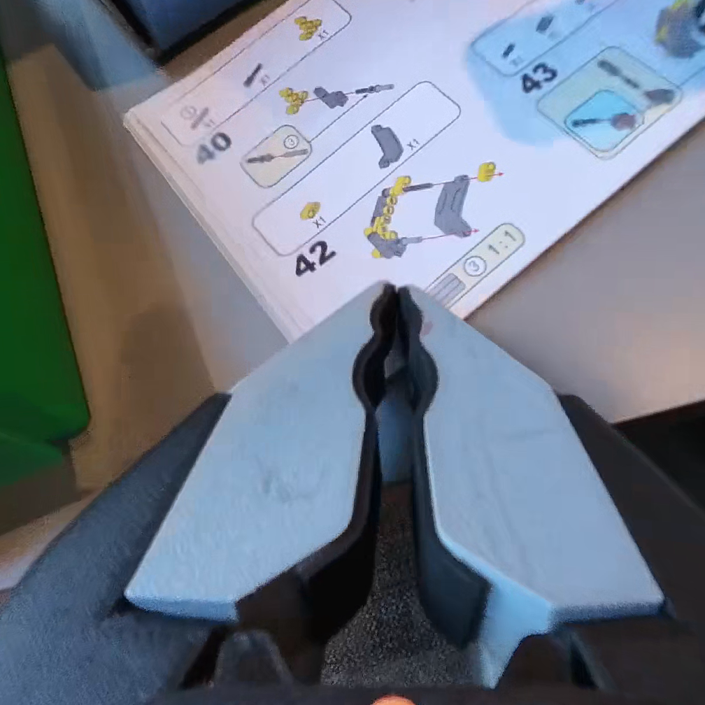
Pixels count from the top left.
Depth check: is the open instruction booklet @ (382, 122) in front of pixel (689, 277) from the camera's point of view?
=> No.
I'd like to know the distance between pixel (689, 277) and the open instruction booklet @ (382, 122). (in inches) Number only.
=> 3.9
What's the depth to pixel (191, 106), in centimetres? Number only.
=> 18.9
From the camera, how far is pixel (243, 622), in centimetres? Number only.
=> 6.5
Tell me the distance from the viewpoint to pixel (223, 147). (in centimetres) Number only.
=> 18.1
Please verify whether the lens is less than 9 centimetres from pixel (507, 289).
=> No.
